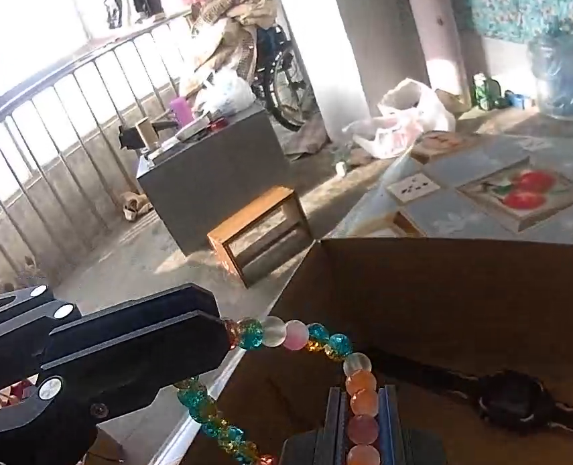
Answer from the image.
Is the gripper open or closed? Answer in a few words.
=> Closed on a beaded string
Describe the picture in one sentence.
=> A black gripper holds a string of colourful beads over a brown box with a dark watch inside, with a patterned tablecloth, a small wooden stool, a grey cabinet and a railing beyond.
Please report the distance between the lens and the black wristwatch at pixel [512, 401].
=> approximately 21 cm
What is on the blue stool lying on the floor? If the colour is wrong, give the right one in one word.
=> Brown
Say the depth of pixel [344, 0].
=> approximately 159 cm
